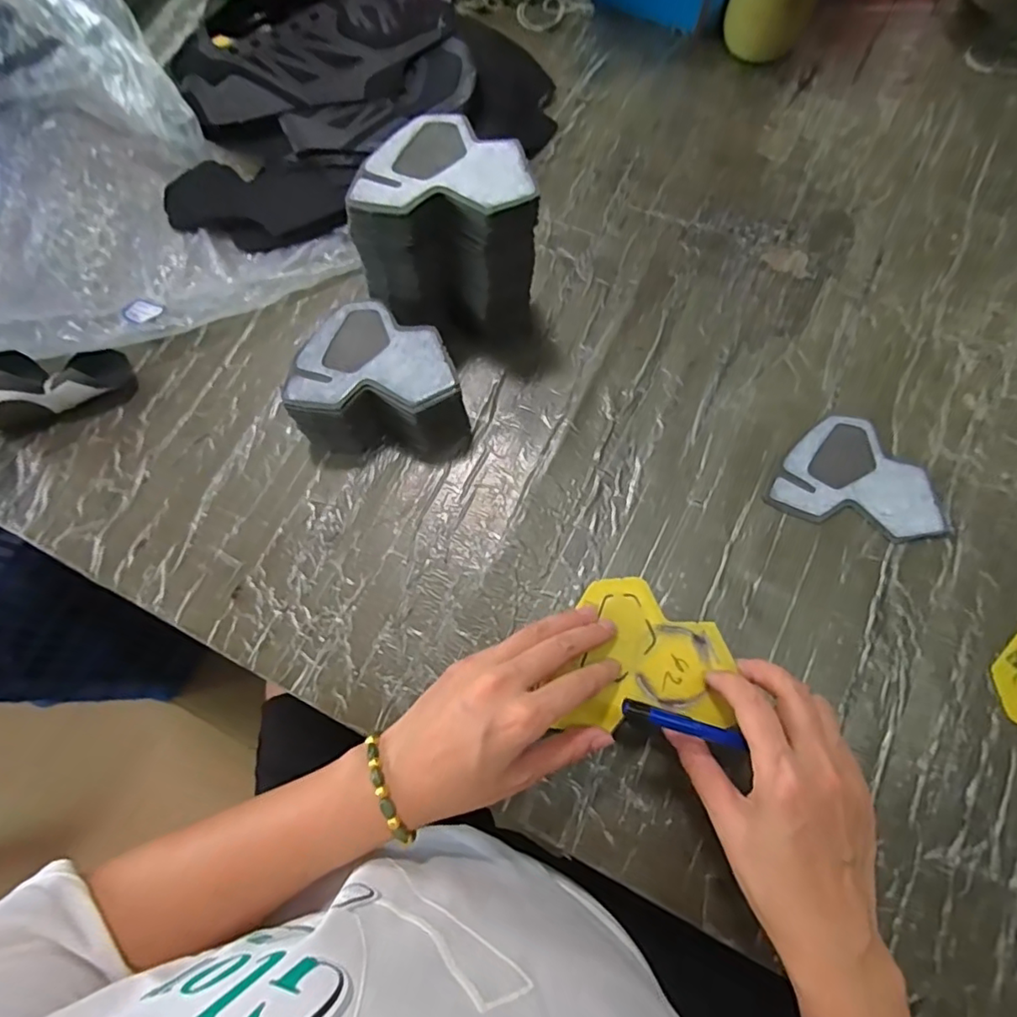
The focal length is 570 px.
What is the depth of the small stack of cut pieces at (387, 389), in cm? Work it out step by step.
Opposite edges: (281, 391), (461, 391)
Real span ≈ 14.2 cm
Span in pixels = 461 − 281 = 180 px
Depth = focal length × real span / span in pixels = 570 × 14.2 / 180 = 45.0 cm
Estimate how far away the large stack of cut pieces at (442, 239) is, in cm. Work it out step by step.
Opposite edges: (442, 114), (442, 331)
Real span ≈ 16.8 cm
Span in pixels = 331 − 114 = 217 px
Depth = focal length × real span / span in pixels = 570 × 16.8 / 217 = 44.1 cm
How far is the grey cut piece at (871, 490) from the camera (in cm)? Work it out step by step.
Opposite edges: (770, 487), (949, 530)
Real span ≈ 14.4 cm
Span in pixels = √((949 − 770)² + (530 − 487)²) = 184 px
Depth = focal length × real span / span in pixels = 570 × 14.4 / 184 = 44.6 cm
